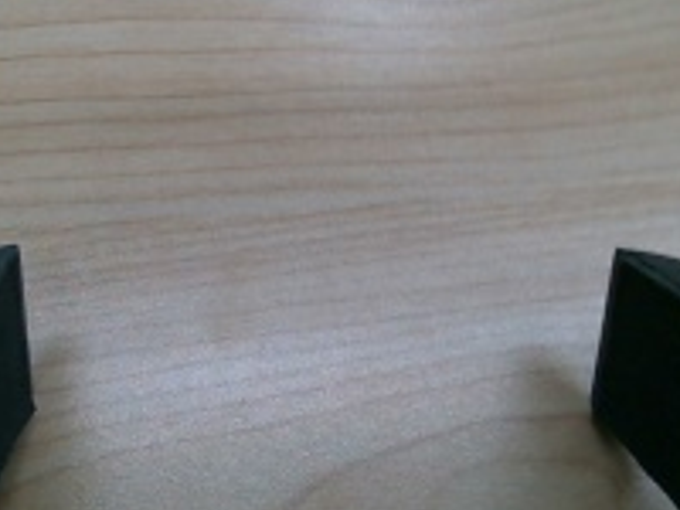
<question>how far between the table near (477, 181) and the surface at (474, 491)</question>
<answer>That's roughly 1.9 in.</answer>
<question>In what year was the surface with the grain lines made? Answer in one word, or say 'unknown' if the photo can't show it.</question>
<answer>Unknown</answer>
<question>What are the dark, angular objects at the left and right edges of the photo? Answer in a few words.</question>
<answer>Gripper fingers</answer>
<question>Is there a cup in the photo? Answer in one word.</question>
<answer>No</answer>
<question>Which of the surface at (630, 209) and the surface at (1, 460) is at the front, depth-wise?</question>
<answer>That's the surface at (1, 460).</answer>
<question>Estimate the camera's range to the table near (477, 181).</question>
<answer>4.8 in from the camera.</answer>
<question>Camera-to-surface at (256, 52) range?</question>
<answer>Somewhere near 5.2 in.</answer>
